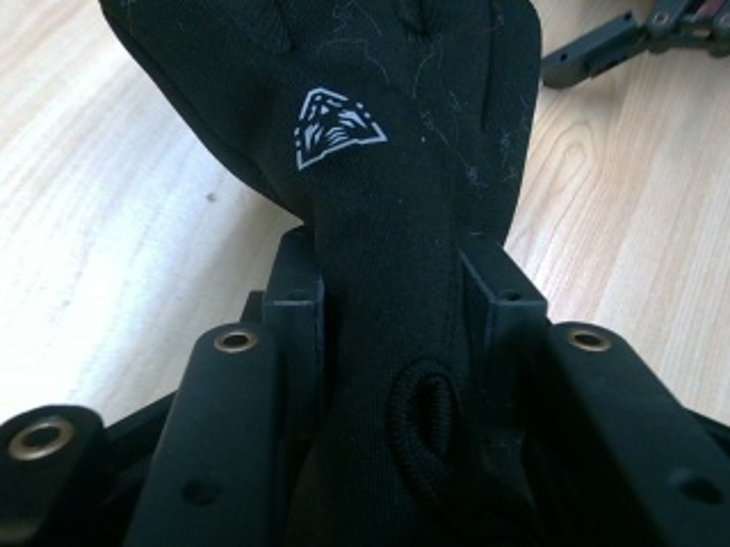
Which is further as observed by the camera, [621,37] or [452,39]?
[621,37]

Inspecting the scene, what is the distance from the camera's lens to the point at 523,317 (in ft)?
0.276

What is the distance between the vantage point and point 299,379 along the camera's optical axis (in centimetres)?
8.4

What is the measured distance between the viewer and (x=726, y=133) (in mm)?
251

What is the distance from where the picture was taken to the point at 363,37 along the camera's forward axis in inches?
4.13

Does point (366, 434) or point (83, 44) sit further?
point (83, 44)

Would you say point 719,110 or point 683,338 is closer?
point 683,338

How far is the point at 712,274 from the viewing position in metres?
0.220

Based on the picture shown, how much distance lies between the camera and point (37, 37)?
0.198 metres

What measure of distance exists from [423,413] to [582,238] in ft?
0.534

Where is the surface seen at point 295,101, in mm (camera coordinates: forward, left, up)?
(100, 14, 35)

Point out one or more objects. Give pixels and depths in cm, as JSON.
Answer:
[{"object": "white crest logo", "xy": [336, 126], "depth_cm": 9.7}]

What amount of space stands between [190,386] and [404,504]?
1.39 inches

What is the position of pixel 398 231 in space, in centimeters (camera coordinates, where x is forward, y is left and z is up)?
(8.9, -0.6, 0.8)

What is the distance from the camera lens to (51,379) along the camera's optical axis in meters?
0.157

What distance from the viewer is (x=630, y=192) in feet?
0.745
